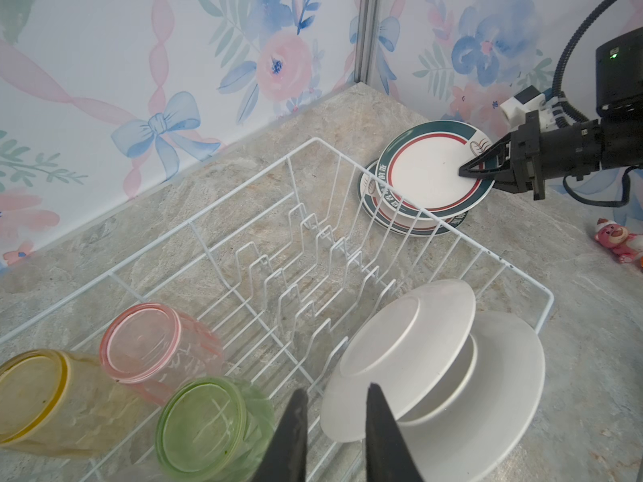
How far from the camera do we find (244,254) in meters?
0.413

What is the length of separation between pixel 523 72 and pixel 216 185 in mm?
583

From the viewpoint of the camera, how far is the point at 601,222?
41.9 centimetres

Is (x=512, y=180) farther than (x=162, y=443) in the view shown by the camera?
Yes

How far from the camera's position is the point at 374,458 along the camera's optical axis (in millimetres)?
66

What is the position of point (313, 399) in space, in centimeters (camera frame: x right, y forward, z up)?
(-0.9, 30.7, -17.0)

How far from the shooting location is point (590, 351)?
334 millimetres

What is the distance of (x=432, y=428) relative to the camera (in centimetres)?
19.0

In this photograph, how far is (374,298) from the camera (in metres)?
0.374

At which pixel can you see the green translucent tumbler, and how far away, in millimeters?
(207, 421), 201 millimeters

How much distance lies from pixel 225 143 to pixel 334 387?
49.8 centimetres

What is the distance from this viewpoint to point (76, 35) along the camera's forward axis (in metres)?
0.349

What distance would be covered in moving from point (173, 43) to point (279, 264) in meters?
0.349

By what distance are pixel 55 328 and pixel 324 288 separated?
346 millimetres

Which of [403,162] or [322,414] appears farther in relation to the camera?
[403,162]

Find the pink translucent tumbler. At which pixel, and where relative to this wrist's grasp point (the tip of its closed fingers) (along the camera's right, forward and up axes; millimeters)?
(151, 346), offset (-145, 138, -30)

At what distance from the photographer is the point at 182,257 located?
16.13 inches

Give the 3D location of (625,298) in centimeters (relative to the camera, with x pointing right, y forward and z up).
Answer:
(44.0, 37.3, -7.8)

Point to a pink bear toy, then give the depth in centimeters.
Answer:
(620, 242), 39.9 centimeters

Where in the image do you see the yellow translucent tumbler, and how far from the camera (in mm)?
(22, 401), 209 mm

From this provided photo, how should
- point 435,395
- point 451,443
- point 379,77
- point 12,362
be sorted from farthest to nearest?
1. point 379,77
2. point 12,362
3. point 435,395
4. point 451,443
